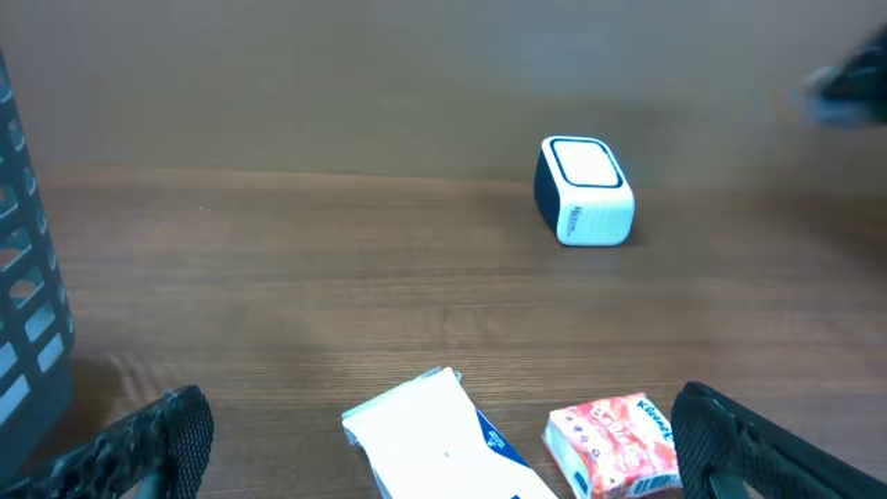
> Determine the axial distance between the fingertips and the white packet. Roughly is fine.
The white packet: 11 cm.
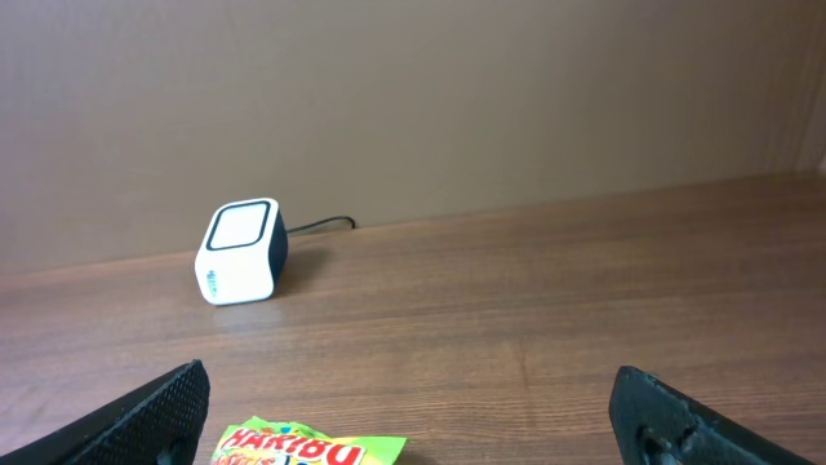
> Determine the axial distance between the fingertips and the scanner near (241,252). Roughly is fine.
The scanner near (241,252): 36 cm.
